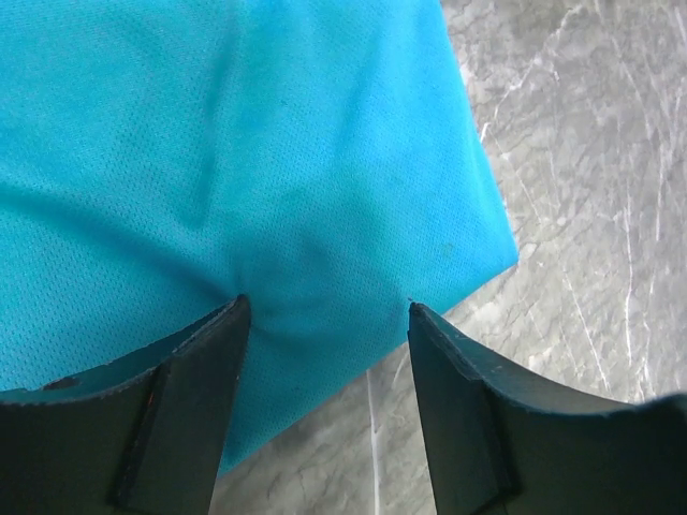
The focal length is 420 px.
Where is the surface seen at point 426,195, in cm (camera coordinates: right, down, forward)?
(3.7, -2.8, 18.5)

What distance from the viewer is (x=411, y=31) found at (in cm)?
19.0

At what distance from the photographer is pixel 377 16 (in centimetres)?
18.1

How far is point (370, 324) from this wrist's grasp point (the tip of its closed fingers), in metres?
0.028

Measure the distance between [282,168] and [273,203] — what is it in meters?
0.014

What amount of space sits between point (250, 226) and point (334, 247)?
3.3 centimetres

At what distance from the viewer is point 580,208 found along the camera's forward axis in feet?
0.892

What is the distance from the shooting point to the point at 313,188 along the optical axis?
159 millimetres

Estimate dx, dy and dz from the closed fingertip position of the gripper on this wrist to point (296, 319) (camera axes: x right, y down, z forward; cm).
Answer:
(-1.1, 0.4, 0.7)

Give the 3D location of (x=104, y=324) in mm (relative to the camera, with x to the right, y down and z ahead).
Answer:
(-72, 20, 127)

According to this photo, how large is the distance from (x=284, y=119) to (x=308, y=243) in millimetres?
48

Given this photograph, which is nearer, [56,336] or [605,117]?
[56,336]

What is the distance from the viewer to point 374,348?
6.76 inches

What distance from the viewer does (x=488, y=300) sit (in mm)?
222

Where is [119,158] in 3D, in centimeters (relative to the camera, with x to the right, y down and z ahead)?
(-7.1, -3.3, 13.3)

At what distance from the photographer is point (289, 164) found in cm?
15.6

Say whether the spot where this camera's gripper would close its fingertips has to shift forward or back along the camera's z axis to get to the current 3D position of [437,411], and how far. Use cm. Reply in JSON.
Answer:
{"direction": "back", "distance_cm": 4.3}

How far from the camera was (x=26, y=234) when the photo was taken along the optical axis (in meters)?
0.122

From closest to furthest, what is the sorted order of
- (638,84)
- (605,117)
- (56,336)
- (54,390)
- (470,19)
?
(54,390), (56,336), (470,19), (605,117), (638,84)

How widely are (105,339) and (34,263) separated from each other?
0.098ft

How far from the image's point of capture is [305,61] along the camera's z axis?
0.165 m

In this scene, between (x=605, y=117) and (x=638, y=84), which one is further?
(x=638, y=84)

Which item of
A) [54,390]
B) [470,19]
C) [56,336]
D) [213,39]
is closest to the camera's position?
[54,390]

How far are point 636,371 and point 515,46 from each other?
9.21 inches

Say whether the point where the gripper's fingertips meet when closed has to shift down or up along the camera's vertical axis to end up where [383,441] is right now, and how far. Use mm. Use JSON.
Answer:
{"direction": "down", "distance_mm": 61}

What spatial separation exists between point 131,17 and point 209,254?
3.27 inches

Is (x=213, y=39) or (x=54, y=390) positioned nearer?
(x=54, y=390)
